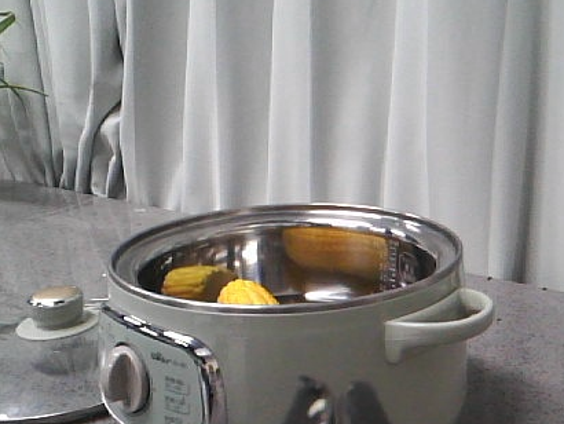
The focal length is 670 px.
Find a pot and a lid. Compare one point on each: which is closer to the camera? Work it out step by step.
Pot: at (376, 309), depth ≈ 35.2 cm
Lid: at (6, 376), depth ≈ 55.9 cm
Comparison: 35.2 < 55.9
Closer to the camera: pot
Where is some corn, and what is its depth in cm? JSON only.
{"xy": [196, 281], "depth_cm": 51.2}
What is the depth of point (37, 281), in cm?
78.7
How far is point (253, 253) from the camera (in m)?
0.55
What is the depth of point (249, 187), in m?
1.01
